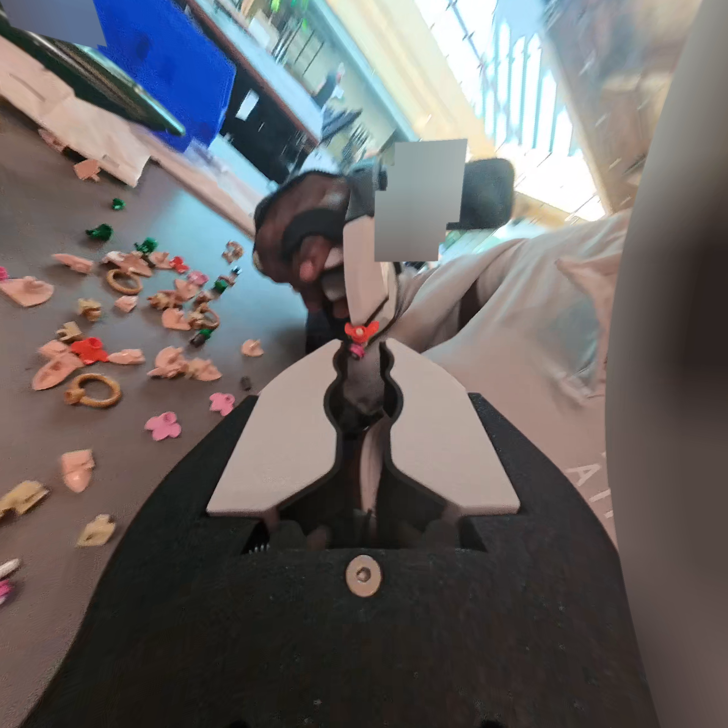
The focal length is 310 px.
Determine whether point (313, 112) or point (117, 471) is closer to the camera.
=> point (117, 471)
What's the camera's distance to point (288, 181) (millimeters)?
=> 208 millimetres
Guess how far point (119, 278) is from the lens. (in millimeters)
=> 197 millimetres
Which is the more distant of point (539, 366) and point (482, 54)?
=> point (482, 54)
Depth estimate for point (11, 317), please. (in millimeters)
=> 139 millimetres
